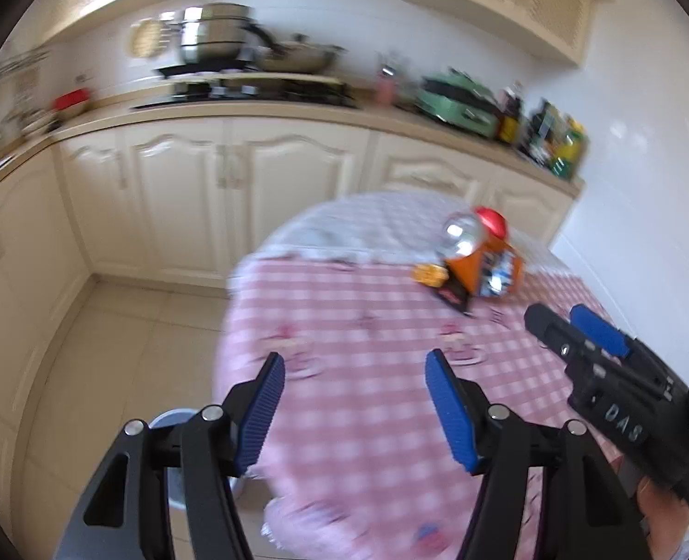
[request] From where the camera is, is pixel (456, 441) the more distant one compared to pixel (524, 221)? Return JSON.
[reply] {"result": false}
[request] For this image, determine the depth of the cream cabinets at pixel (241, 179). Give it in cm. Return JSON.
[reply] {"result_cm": 76.2}
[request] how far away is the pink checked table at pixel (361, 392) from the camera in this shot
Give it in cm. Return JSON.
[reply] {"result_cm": 19.8}
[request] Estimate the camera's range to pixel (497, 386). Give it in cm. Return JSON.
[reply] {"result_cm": 21.5}
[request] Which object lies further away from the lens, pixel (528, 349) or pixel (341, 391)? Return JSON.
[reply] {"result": "pixel (528, 349)"}
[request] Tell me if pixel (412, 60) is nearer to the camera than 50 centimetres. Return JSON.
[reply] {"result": false}
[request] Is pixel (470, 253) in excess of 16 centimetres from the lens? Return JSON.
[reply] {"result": true}
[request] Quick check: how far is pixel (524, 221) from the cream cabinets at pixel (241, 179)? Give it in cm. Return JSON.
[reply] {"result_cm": 96.0}
